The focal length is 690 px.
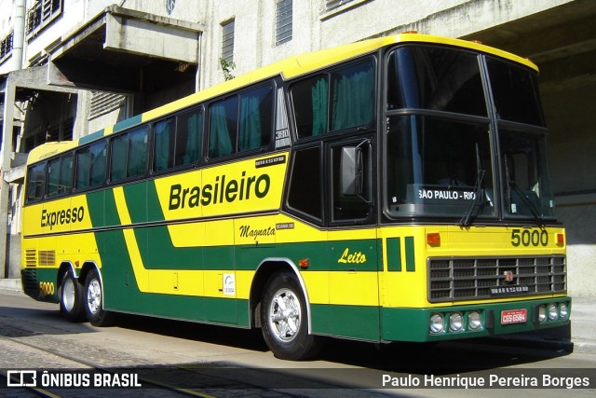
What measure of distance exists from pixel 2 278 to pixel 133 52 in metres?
16.2

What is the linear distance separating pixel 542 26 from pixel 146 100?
663 inches

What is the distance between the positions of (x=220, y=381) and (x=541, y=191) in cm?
421

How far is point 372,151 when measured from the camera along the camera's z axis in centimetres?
714

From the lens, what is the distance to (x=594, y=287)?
41.9 ft

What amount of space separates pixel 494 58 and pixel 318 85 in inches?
80.2

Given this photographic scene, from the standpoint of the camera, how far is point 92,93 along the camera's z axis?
29.7m

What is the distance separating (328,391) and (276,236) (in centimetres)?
234

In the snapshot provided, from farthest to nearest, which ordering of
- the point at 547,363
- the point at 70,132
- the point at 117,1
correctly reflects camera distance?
the point at 70,132 → the point at 117,1 → the point at 547,363

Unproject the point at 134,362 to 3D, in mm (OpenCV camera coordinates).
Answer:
(-2004, 1998, 8484)

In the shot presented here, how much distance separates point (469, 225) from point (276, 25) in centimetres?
1300

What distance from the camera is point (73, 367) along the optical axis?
7.93m

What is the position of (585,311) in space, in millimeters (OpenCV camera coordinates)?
(4489, 1761, 10812)

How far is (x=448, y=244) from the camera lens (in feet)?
22.5

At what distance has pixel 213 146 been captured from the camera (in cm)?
987

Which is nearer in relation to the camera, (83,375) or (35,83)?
(83,375)

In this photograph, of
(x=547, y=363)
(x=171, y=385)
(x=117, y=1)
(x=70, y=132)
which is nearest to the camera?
(x=171, y=385)

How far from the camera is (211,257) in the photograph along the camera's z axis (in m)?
9.74

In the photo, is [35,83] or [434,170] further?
[35,83]

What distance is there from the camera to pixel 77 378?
7.31 meters

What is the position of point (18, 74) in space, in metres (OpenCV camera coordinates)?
(-12.71, -5.67, 31.42)

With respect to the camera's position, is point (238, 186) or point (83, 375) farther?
point (238, 186)

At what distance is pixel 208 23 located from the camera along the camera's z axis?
21766 mm
